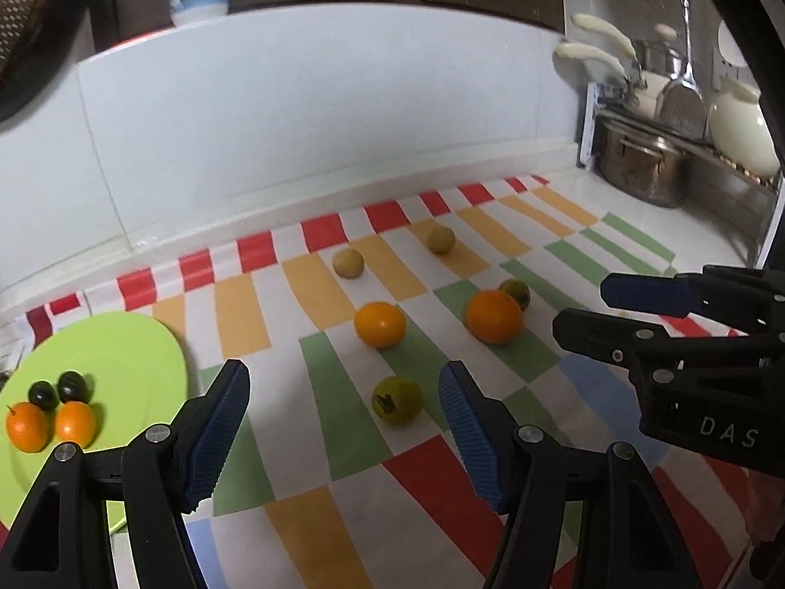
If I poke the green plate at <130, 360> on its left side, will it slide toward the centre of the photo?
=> Yes.
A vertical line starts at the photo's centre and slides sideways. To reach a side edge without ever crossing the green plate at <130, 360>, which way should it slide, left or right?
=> Right.
